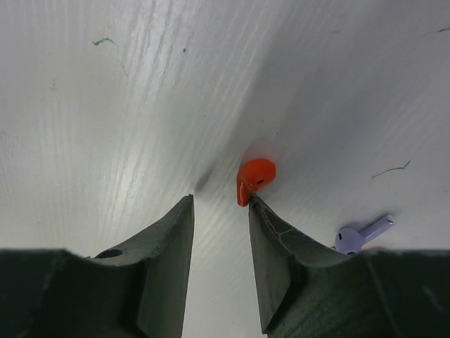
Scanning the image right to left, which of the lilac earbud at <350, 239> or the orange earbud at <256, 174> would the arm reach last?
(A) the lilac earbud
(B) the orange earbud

(B)

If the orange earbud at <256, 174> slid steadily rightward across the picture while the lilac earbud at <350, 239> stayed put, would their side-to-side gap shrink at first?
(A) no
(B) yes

(B)

